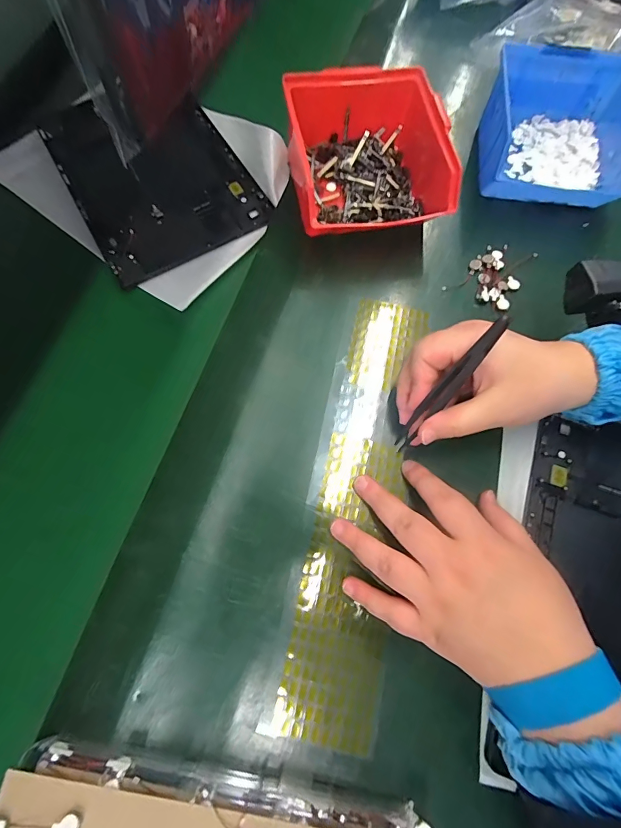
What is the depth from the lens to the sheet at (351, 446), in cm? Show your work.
Opposite edges: (406, 304), (314, 747)
Actual span across the line of sight ~ 32.2 cm
Span in pixels = sqrt((406 - 314)**2 + (747 - 304)**2) = 452 px
Focal length ~ 400 px
Depth = focal length * actual span / span in pixels = 400 * 32.2 / 452 = 28.5 cm
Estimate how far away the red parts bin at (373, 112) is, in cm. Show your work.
Opposite edges: (288, 156), (458, 157)
Actual span across the line of sight ~ 14.6 cm
Span in pixels = sqrt((458 - 288)**2 + (157 - 156)**2) = 170 px
Depth = focal length * actual span / span in pixels = 400 * 14.6 / 170 = 34.4 cm
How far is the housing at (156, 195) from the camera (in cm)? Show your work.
Opposite edges: (87, 100), (171, 270)
Actual span across the line of sight ~ 18.1 cm
Span in pixels = sqrt((171 - 87)**2 + (270 - 100)**2) = 190 px
Depth = focal length * actual span / span in pixels = 400 * 18.1 / 190 = 38.1 cm
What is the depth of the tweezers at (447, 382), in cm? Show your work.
Opposite edges: (507, 316), (400, 448)
Actual span across the line of sight ~ 11.1 cm
Span in pixels = sqrt((507 - 400)**2 + (448 - 316)**2) = 170 px
Depth = focal length * actual span / span in pixels = 400 * 11.1 / 170 = 26.1 cm
